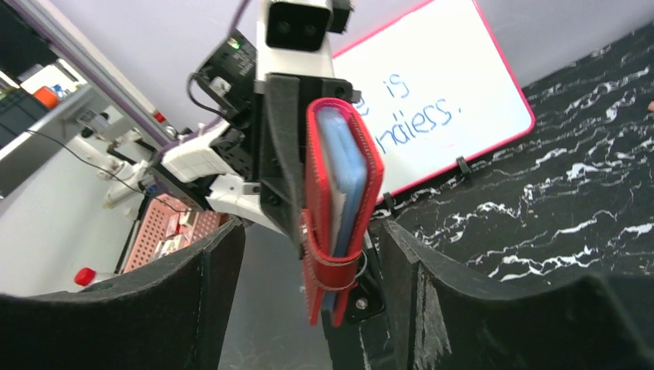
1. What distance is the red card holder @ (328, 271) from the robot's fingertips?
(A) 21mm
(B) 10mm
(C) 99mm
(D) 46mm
(A) 21mm
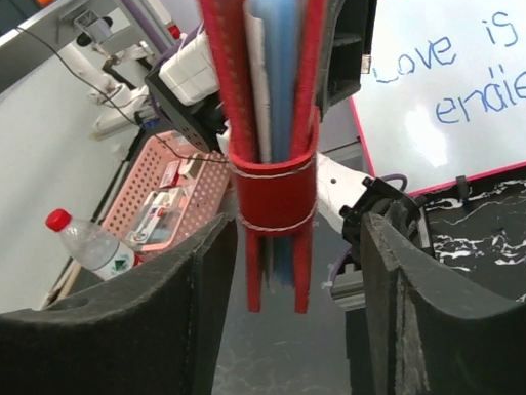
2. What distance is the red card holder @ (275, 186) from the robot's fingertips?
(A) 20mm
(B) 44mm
(B) 44mm
